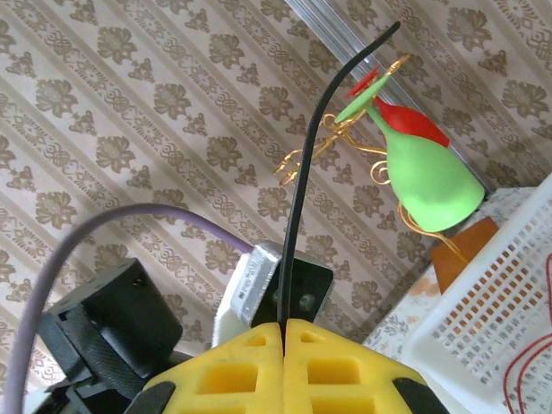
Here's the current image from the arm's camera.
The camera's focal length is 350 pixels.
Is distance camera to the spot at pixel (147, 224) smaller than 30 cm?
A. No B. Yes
A
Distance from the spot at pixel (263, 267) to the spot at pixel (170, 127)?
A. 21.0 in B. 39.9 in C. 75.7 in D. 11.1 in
A
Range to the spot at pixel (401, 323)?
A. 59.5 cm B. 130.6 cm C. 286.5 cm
A
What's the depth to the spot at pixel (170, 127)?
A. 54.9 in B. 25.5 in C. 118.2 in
B
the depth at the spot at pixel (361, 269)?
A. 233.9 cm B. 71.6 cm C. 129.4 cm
B
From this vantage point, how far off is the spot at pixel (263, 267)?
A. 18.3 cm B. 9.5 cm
A
